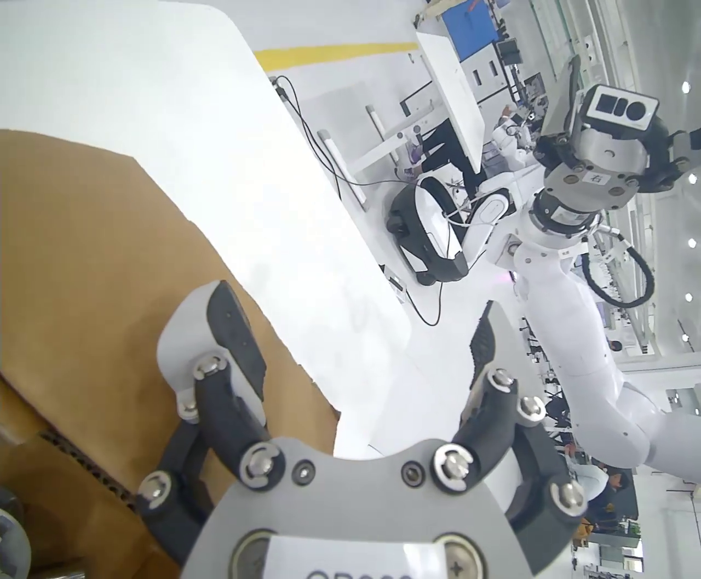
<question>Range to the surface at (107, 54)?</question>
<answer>8.3 in</answer>
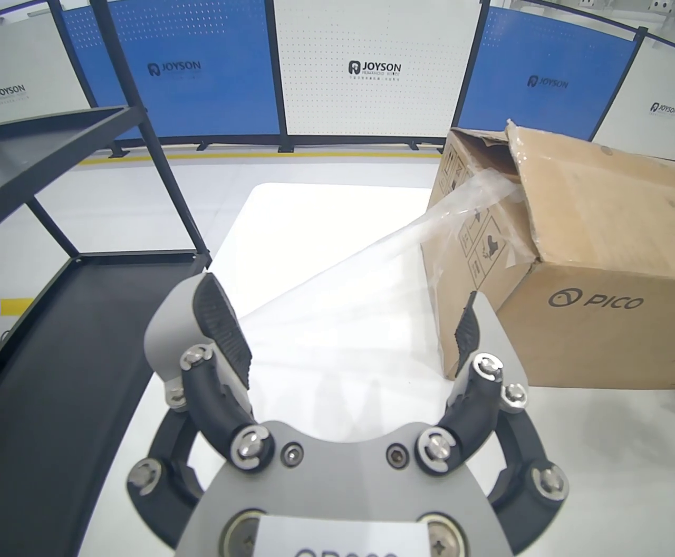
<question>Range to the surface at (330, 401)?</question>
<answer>9.3 in</answer>
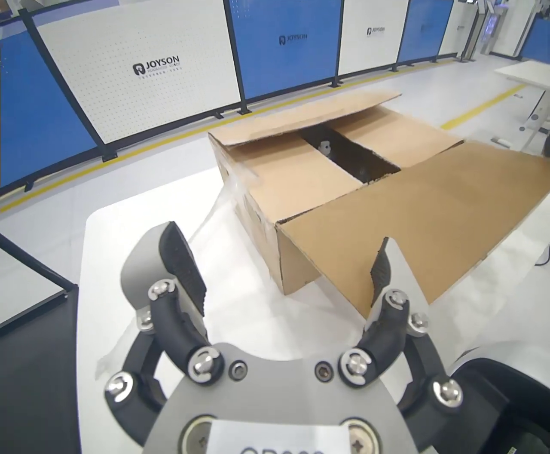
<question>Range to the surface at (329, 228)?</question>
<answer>7.2 in</answer>
